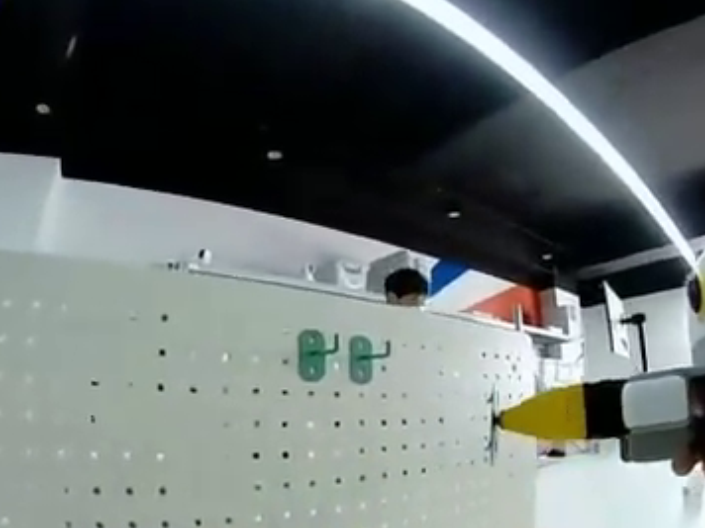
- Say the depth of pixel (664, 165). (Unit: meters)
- Approx. 2.80 m.
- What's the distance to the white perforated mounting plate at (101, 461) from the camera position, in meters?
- Approx. 0.23 m.
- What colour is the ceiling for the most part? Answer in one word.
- Black
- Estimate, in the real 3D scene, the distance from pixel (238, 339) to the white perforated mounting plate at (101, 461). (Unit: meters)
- Approx. 0.14 m.
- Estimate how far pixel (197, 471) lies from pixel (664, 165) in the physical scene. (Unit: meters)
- Approx. 3.88 m.
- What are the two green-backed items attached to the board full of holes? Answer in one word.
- Hooks
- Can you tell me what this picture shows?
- A pale perforated board with two green-backed hooks stands in a room with a dark ceiling and a curved strip of light, with a yellow-tipped gripper at the right and the top of a person's head visible behind the board.
